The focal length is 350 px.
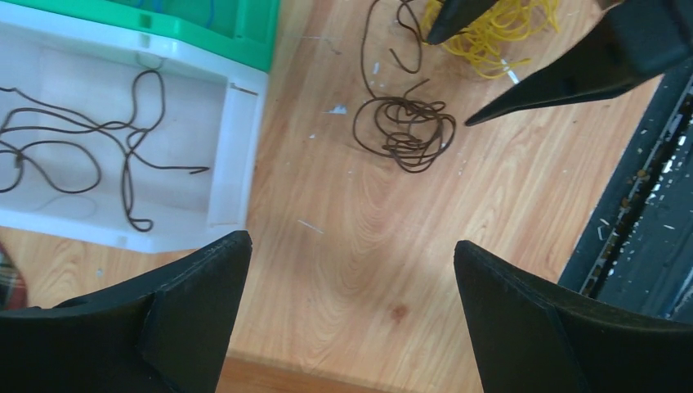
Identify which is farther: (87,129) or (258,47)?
(87,129)

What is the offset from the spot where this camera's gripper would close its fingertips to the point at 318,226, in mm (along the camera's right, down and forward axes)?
(-27, 3, 135)

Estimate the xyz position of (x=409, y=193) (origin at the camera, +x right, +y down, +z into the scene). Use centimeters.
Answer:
(4.6, -0.5, 28.3)

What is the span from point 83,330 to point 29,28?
0.21m

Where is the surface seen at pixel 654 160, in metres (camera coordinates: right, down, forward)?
(0.253, -0.034, 0.292)

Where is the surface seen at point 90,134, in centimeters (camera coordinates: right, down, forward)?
(-19.9, -4.9, 26.4)

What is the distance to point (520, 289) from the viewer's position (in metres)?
0.09

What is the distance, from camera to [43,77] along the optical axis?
0.26m

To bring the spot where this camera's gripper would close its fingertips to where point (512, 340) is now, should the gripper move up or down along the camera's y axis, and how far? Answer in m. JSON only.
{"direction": "down", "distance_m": 0.019}

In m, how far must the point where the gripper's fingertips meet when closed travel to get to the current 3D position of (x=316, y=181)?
0.14

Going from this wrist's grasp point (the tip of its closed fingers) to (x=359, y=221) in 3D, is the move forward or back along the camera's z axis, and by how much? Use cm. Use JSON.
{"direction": "forward", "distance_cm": 13.6}

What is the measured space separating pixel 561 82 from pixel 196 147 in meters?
0.24

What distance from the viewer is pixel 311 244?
0.29m

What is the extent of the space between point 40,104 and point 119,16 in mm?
137

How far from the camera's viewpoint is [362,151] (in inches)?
10.89

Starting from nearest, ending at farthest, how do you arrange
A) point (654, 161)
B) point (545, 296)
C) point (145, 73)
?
point (545, 296)
point (145, 73)
point (654, 161)

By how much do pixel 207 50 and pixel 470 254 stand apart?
0.18 m

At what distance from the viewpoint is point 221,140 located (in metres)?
0.23

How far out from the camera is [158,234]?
20.7 centimetres

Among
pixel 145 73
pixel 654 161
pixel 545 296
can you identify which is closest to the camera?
pixel 545 296

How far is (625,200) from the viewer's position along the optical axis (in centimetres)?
29.9

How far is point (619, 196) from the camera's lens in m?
0.30

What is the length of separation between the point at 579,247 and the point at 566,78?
218mm

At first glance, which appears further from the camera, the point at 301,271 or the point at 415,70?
the point at 301,271

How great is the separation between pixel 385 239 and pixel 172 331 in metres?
0.21

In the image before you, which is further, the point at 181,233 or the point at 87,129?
the point at 87,129

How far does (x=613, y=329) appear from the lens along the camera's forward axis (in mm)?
59
